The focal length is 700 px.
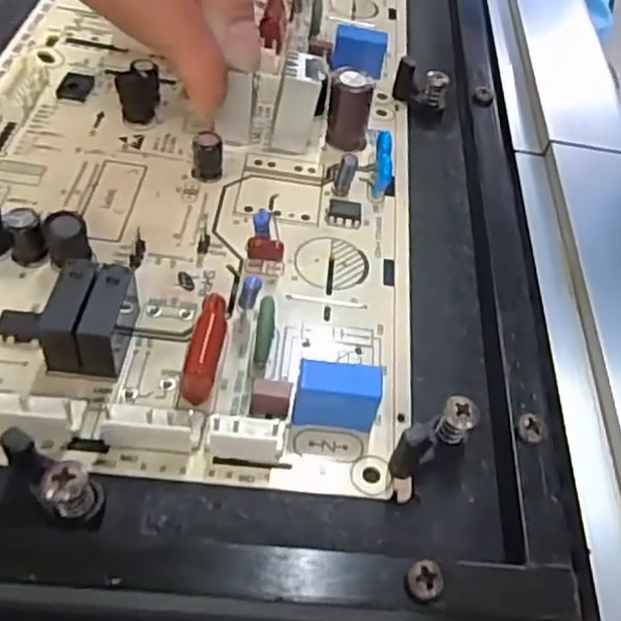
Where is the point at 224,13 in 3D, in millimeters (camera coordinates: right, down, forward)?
(-22, -80, 191)

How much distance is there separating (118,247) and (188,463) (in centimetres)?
6.4

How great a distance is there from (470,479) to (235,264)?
0.08m

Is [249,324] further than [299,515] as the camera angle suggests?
Yes

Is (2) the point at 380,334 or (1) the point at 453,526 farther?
(2) the point at 380,334

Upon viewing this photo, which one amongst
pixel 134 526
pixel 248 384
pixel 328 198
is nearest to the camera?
pixel 134 526

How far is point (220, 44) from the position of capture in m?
0.19

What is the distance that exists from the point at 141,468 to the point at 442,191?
12.3 cm

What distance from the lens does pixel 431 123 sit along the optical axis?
24.0cm

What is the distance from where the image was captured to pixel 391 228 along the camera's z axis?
20.3 cm

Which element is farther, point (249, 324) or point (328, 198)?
point (328, 198)

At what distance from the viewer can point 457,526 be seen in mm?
148

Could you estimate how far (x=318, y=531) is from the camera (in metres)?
0.14

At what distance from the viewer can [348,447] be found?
0.516 feet

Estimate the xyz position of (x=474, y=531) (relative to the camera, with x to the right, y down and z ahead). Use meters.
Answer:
(0.035, 0.047, 0.147)

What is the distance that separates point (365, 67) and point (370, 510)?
161 mm

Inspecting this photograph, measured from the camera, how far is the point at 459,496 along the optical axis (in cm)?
15.4

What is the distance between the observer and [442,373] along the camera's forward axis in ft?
0.57

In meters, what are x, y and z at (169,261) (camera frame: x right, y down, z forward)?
(-0.035, -0.013, 0.186)

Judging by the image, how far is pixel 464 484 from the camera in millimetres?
156

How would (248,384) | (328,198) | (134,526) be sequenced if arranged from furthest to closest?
(328,198) > (248,384) > (134,526)

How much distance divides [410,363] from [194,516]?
63mm
